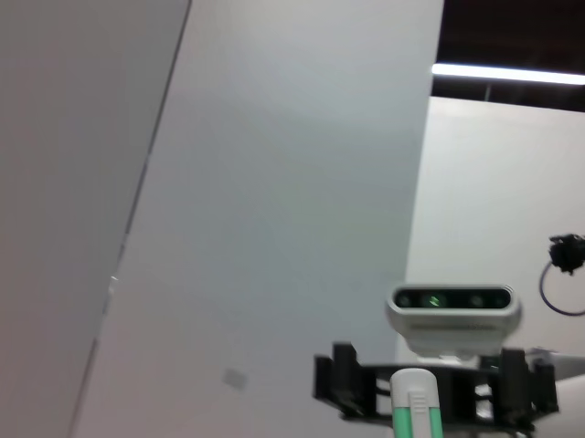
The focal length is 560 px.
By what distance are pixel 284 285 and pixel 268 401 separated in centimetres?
15.3

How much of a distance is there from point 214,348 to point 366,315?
209 mm

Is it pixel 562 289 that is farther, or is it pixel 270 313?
pixel 562 289

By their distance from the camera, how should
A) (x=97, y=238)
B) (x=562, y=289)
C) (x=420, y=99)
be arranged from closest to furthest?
(x=97, y=238)
(x=420, y=99)
(x=562, y=289)

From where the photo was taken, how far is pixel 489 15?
2.921 m

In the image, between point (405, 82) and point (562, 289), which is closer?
point (405, 82)

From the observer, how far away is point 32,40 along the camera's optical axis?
56.4cm

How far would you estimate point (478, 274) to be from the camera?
2.506 metres

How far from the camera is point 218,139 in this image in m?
0.833

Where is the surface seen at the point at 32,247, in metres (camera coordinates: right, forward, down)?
(-0.277, 0.612, 0.029)

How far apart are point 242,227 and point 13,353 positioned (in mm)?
328

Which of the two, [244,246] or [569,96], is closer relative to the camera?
[244,246]

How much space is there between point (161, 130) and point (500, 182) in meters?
2.159

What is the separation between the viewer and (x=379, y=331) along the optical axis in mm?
744

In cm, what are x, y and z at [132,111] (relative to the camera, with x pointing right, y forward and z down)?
(-21.1, 76.9, -15.1)

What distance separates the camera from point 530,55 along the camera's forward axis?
3085 millimetres

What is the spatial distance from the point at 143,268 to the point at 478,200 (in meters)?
2.137

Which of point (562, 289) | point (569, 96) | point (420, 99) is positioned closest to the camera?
point (420, 99)

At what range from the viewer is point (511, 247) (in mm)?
2537

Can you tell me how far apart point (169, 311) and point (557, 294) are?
7.121 ft

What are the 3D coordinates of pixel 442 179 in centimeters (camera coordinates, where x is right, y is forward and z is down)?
(74.1, 265.4, -20.0)

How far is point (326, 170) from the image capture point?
0.812m

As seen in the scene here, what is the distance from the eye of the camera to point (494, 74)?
310.8cm
